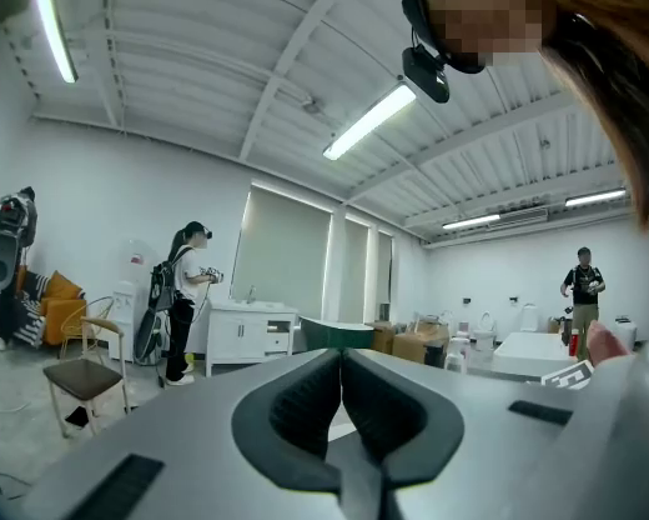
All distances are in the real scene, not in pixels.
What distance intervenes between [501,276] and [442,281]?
1.680m

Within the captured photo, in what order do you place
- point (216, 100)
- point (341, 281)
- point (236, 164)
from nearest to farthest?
point (216, 100), point (236, 164), point (341, 281)

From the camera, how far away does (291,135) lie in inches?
94.53

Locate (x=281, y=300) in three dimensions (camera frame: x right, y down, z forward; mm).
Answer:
(-783, 733, 3354)

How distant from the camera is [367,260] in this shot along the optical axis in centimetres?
443.1

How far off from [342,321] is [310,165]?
315.7 centimetres

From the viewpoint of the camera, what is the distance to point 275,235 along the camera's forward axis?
10.940 feet

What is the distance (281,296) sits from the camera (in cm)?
335.7

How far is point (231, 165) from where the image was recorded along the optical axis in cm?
286.0

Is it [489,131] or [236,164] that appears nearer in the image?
[489,131]

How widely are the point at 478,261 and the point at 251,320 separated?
218.59 inches

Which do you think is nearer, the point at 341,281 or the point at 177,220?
the point at 177,220

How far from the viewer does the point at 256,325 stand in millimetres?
2249

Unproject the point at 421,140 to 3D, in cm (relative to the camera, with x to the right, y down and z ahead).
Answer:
(131.6, -167.1, 215.2)

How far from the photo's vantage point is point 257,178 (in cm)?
311.7

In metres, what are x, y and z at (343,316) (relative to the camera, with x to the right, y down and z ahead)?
(0.407, 1.234, 3.966)

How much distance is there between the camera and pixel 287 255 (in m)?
3.450

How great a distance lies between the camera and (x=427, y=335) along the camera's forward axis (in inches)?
108.22

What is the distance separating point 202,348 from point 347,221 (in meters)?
3.595

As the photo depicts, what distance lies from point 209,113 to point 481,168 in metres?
4.177

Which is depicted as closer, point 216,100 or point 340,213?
point 216,100

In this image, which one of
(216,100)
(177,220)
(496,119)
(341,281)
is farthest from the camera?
(341,281)

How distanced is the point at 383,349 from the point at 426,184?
3075 millimetres
